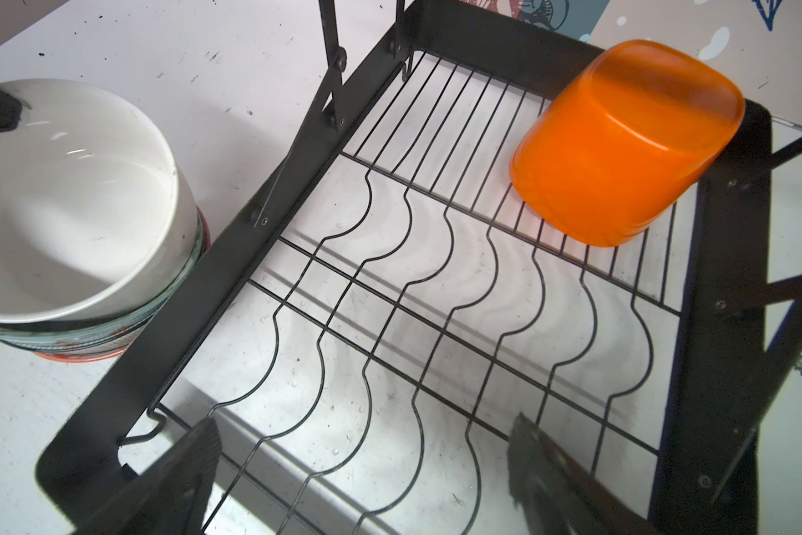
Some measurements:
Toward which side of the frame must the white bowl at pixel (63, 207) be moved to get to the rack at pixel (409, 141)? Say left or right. Right
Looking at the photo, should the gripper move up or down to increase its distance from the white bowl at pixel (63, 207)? Down
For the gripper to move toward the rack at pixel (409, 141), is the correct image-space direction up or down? Up
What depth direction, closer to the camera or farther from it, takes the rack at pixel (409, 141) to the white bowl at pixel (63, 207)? Closer
